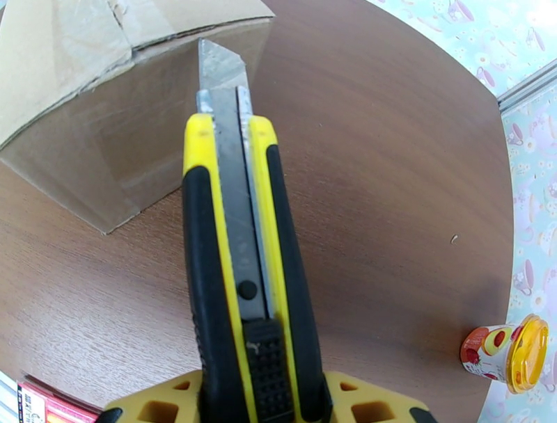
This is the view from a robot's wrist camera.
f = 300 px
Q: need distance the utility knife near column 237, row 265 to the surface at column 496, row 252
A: 0.428 metres
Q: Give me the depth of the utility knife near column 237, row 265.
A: 0.076 metres
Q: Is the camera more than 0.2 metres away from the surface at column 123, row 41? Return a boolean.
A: false
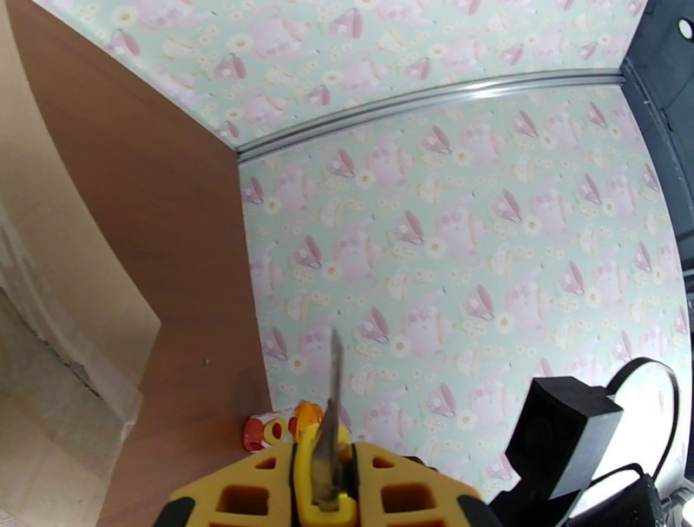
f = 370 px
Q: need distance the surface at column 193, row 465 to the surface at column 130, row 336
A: 0.310 metres
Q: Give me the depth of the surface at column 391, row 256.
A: 0.677 metres
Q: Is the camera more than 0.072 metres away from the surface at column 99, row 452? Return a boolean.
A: true
